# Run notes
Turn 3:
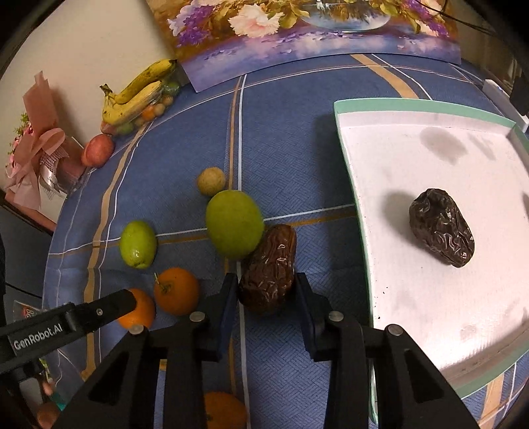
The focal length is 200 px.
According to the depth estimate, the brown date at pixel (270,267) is 110 millimeters from the camera.
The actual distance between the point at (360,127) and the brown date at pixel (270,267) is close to 152 millimeters.
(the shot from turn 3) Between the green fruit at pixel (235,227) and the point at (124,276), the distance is 156 millimeters.
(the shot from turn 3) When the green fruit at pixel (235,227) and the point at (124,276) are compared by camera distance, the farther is the point at (124,276).
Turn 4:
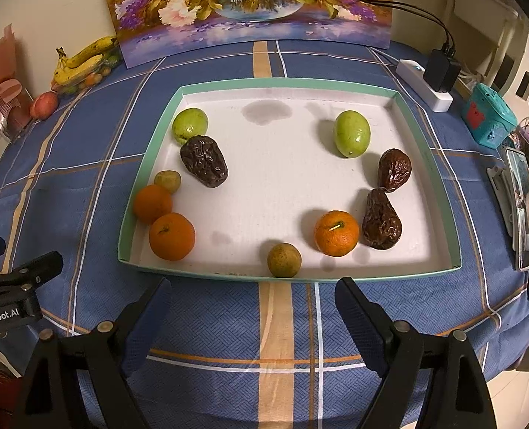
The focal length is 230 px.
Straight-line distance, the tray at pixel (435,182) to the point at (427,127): 119 millimeters.
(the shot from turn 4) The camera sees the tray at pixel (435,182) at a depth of 183 millimeters.
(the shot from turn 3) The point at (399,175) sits 129 millimeters from the camera.
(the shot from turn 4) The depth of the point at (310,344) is 150 millimeters.
